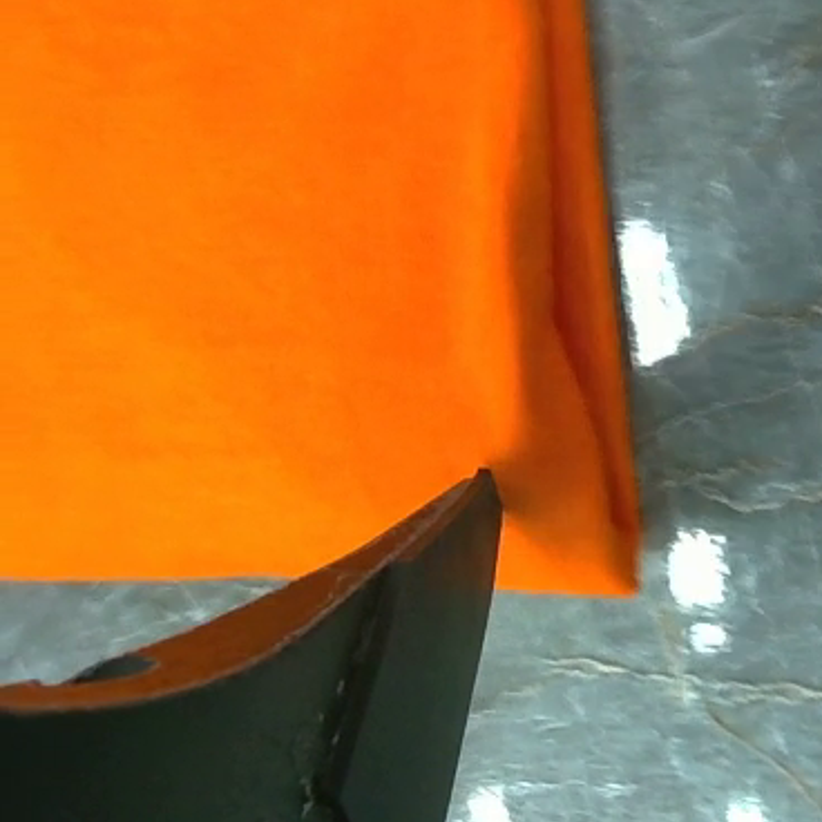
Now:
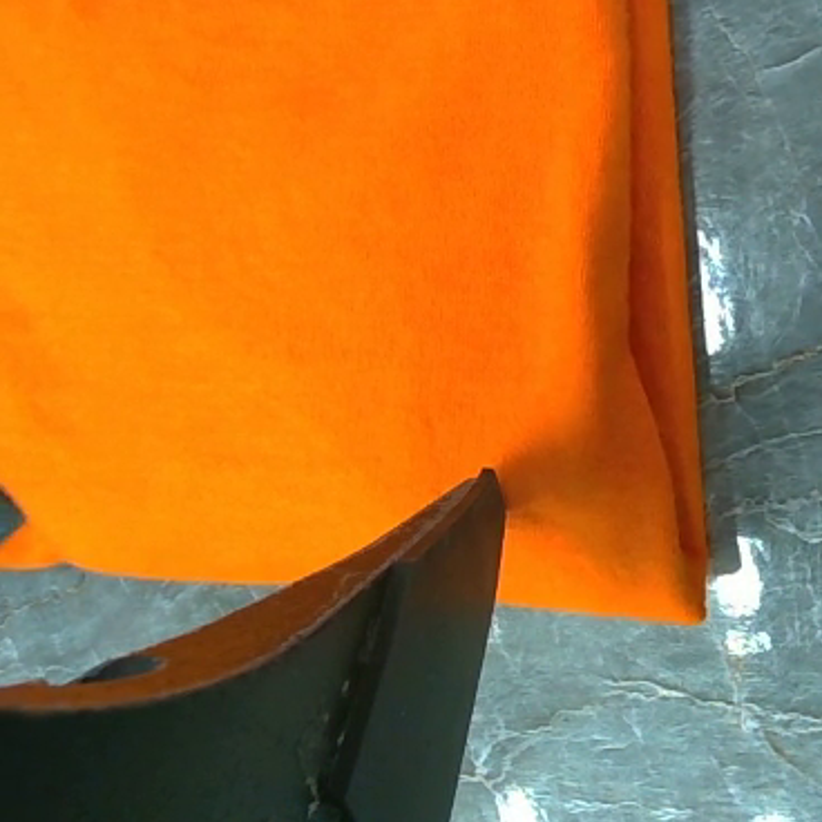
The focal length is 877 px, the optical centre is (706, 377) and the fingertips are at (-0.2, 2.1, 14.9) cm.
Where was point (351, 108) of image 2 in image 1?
[261, 87]
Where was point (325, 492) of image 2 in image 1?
[247, 480]
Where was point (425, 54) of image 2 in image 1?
[335, 30]
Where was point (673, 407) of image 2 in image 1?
[600, 382]
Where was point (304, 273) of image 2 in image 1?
[221, 259]
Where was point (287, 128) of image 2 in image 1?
[195, 108]
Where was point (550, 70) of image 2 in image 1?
[462, 44]
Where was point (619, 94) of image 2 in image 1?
[534, 68]
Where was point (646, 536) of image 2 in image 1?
[578, 512]
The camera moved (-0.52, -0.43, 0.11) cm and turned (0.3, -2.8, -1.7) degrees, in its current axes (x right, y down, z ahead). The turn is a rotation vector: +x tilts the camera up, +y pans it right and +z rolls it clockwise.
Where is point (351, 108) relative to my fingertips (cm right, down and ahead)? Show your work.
Same point in image 1: (261, 87)
Lens distortion: small
With the camera's turn undone = (261, 87) rotated by (-0.3, 2.8, 1.7) degrees = (323, 87)
Parallax in x = 323 - 351 = -28 px
Pixels from centre = 323 - 706 = -383 px
Depth = (focal length * move right - pixels from centre * move ahead) / parallax = (877 * (-0.52) - (-383) * 0.11) / (-28) = (-456.04 - (-42.13)) / (-28) = -413.91 / (-28) = 14.8 cm
Right of the camera = (x - centre x) * depth / focal length = (351 - 706) * 14.8 / 877 = -6.0 cm
Down from the camera = (y - centre y) * depth / focal length = (108 - 377) * 14.8 / 877 = -4.5 cm
From the fingertips = (right, down, depth) - fingertips = (-6.0, -4.5, 14.8) - (-0.2, 2.1, 14.9) = (-5.8, -6.6, -0.1) cm
Is that point where the fingertips would close? no
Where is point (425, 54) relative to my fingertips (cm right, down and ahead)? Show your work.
Same point in image 1: (335, 30)
Lens distortion: small
With the camera's turn undone = (335, 30) rotated by (-0.3, 2.8, 1.7) degrees = (395, 32)
Parallax in x = 395 - 425 = -30 px
Pixels from centre = 395 - 706 = -311 px
Depth = (focal length * move right - pixels from centre * move ahead) / parallax = (877 * (-0.52) - (-311) * 0.11) / (-30) = (-456.04 - (-34.21)) / (-30) = -421.83 / (-30) = 14.1 cm
Right of the camera = (x - centre x) * depth / focal length = (425 - 706) * 14.1 / 877 = -4.5 cm
Down from the camera = (y - centre y) * depth / focal length = (54 - 377) * 14.1 / 877 = -5.2 cm
From the fingertips = (right, down, depth) - fingertips = (-4.5, -5.2, 14.1) - (-0.2, 2.1, 14.9) = (-4.3, -7.3, -0.8) cm
Is that point where the fingertips would close? no
